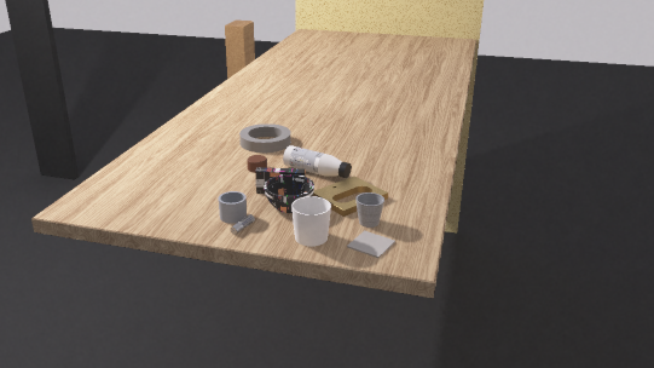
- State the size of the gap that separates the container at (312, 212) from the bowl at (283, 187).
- 40 mm
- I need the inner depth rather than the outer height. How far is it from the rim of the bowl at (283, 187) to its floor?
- 38 mm
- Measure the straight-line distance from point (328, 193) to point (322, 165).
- 88 mm
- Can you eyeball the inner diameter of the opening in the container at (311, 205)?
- 59 mm
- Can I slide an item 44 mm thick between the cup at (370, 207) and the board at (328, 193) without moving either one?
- no
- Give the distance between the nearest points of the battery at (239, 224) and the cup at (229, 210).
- 7 mm
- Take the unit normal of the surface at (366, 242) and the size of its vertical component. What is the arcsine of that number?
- 90°
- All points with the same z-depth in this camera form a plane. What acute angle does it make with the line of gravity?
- 26°
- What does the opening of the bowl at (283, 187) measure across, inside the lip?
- 82 mm
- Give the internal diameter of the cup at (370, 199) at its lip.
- 43 mm
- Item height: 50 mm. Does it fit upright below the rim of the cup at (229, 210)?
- no
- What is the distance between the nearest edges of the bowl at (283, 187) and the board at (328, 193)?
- 13 mm
